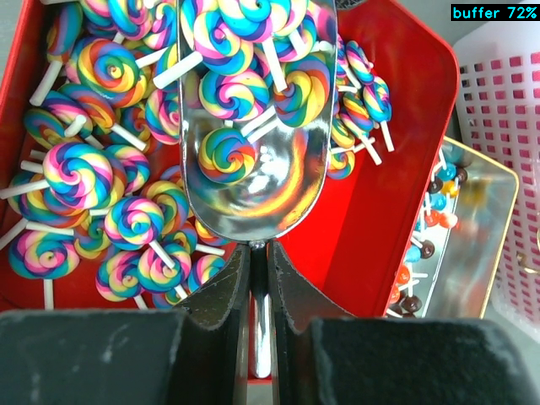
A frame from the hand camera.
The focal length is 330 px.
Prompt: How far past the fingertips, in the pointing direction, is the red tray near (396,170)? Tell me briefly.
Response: 6.2 centimetres forward.

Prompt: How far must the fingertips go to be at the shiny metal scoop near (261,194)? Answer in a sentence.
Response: It measures 2.9 centimetres.

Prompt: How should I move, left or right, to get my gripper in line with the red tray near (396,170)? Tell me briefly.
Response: From what I can see, right.

